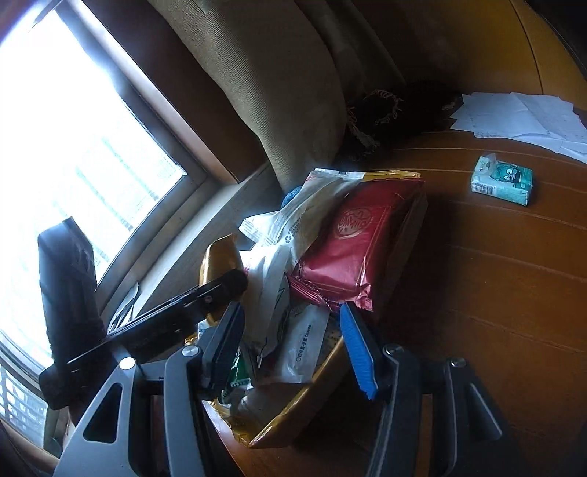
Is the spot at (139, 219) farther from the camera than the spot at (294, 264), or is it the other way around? The spot at (139, 219).
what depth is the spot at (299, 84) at 266 mm.
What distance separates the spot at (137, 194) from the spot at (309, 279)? 393 mm.
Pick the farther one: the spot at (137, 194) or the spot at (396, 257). The spot at (137, 194).
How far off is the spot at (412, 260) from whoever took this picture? 196 mm.
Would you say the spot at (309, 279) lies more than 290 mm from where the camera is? No.
